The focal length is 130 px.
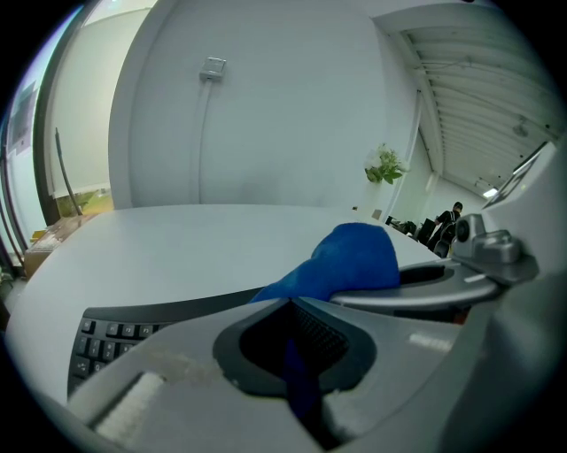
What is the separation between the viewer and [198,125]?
14.32 inches

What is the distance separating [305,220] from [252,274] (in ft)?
0.90

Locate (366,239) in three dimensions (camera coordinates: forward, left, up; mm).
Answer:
(93, -60, -9)

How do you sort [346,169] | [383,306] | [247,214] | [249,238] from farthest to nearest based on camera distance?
[346,169] > [247,214] > [249,238] > [383,306]

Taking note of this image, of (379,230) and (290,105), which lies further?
(290,105)

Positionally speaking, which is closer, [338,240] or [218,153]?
[338,240]

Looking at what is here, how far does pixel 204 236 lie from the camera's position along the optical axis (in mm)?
247

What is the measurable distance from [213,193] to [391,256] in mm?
599

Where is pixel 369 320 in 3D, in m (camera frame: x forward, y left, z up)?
(0.057, -0.045, -0.051)

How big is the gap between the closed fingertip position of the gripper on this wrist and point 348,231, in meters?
0.07

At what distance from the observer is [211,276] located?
169 millimetres

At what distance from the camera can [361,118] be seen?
0.65 metres

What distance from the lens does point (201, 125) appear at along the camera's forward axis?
36.8 cm

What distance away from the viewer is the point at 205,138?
1.310 ft

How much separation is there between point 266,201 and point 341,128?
60.4 centimetres

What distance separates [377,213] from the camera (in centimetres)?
129.6

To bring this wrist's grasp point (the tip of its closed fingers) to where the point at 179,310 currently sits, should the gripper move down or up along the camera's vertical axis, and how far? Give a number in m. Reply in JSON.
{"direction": "down", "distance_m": 0.022}

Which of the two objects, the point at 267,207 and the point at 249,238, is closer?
the point at 249,238

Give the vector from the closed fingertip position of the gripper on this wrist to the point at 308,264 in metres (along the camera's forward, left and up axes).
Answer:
(0.002, -0.010, 0.021)

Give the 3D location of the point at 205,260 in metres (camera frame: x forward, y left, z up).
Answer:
(0.193, 0.132, -0.054)

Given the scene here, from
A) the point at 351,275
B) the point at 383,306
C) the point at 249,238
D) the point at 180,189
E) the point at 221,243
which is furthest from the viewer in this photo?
the point at 180,189

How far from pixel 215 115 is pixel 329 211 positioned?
1.997 ft

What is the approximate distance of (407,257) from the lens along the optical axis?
1.097 ft

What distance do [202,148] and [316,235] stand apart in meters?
0.52

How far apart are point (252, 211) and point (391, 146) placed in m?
1.35

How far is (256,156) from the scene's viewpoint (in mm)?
523

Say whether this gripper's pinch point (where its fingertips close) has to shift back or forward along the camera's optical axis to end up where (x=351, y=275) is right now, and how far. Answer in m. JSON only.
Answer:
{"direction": "back", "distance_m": 0.021}
